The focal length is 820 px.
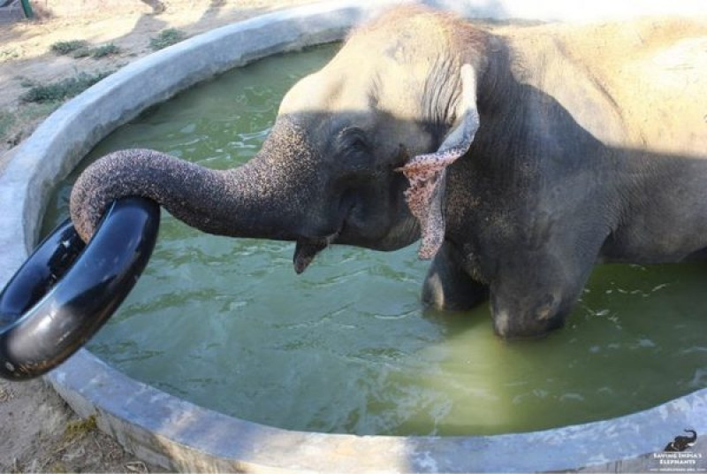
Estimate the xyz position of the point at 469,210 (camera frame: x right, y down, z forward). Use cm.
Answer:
(48, -11, 340)

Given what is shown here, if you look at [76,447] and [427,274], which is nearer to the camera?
[76,447]

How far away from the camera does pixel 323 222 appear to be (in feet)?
9.75

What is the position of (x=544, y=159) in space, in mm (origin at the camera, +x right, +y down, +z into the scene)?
(768, -310, 3295)

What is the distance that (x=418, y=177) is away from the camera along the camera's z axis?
2.79 m

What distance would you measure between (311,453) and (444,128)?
4.15 feet

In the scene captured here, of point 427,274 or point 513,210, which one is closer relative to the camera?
point 513,210

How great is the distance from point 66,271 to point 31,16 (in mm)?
9182

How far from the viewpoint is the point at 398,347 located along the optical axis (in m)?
4.18

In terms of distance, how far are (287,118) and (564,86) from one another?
1.27 m

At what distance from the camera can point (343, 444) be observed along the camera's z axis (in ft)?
9.45

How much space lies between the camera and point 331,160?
2.87 meters

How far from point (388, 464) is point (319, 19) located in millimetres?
6196

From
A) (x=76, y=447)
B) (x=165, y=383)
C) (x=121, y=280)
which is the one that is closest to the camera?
(x=121, y=280)

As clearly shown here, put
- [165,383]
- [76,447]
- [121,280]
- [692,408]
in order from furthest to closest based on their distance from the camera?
[165,383], [76,447], [692,408], [121,280]

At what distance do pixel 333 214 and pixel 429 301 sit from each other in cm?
155

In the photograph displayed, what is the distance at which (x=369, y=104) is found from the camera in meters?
2.86

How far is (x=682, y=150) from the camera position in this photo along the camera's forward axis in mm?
3520

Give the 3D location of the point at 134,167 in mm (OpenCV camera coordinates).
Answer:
(-666, -211, 2500)

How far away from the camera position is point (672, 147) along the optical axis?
351 cm

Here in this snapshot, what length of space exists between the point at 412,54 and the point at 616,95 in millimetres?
1081

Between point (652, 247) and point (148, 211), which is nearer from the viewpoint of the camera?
point (148, 211)

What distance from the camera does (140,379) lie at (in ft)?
13.2
